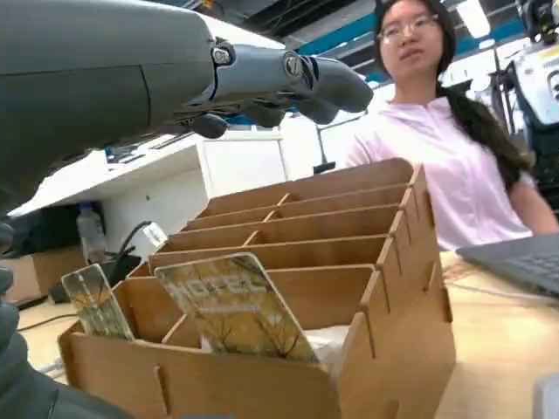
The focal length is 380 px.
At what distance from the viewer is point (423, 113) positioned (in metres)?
0.900

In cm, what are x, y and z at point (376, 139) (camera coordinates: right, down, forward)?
(23.2, -17.0, 90.9)

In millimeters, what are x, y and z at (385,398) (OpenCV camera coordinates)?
(44, 79, 155)

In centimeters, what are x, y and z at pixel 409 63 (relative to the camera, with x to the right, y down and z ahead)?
(30.2, -34.1, 87.7)

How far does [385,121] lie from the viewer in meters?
0.917

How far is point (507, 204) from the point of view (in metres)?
0.817

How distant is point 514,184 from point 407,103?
0.306 m

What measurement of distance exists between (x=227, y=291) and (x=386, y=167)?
165mm

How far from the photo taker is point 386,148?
0.893 meters

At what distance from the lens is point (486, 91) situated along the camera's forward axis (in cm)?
178.2

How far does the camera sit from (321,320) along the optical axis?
19.6 centimetres

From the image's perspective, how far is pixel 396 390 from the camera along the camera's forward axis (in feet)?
0.537

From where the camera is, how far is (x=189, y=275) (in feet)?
0.470

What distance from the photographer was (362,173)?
0.894 feet
